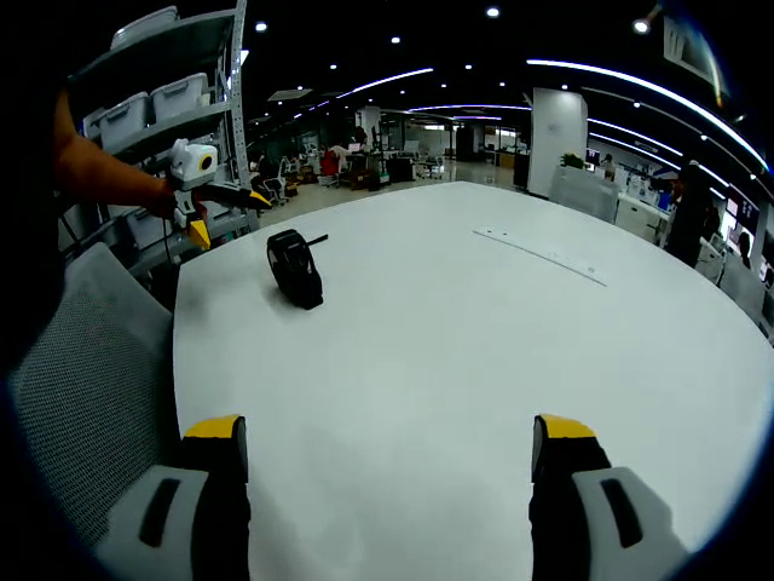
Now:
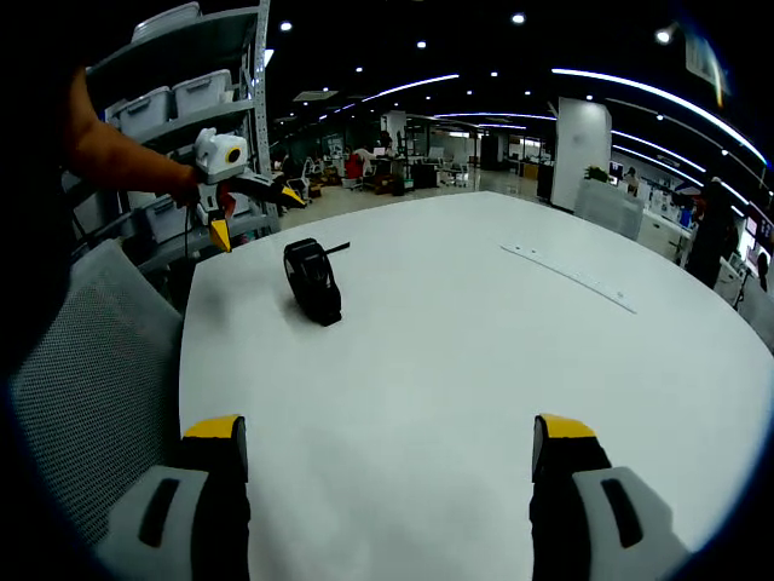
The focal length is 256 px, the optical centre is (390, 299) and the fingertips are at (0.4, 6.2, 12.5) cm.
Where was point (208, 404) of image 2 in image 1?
[202, 401]
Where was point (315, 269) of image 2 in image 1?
[296, 257]
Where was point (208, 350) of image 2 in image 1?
[199, 346]
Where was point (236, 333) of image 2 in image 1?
[225, 324]
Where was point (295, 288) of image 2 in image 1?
[279, 277]
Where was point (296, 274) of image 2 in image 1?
[279, 262]
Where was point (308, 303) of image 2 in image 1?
[292, 289]
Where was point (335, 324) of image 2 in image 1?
[318, 308]
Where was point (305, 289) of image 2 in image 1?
[288, 277]
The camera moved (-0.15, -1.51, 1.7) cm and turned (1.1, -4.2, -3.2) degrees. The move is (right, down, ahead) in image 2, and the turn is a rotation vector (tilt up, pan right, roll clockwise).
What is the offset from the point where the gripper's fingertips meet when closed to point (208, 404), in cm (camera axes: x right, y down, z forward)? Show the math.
Same point in image 1: (202, 401)
Lens distortion: too large to triangulate
Estimated depth ~ 19.1 cm
Right of the camera ~ -18.1 cm
Down from the camera ~ 10.5 cm
From the fingertips = (right, down, depth) - fingertips = (-18.1, 10.5, 19.1) - (0.4, 6.2, 12.5) = (-18.5, 4.3, 6.6) cm
Between the fingers? no
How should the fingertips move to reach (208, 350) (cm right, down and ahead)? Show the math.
Same point in image 1: (199, 346)
Lens distortion: too large to triangulate
Estimated depth ~ 25.7 cm
Right of the camera ~ -22.8 cm
Down from the camera ~ 6.3 cm
From the fingertips = (right, down, depth) - fingertips = (-22.8, 6.3, 25.7) - (0.4, 6.2, 12.5) = (-23.2, 0.1, 13.2) cm
Between the fingers? no
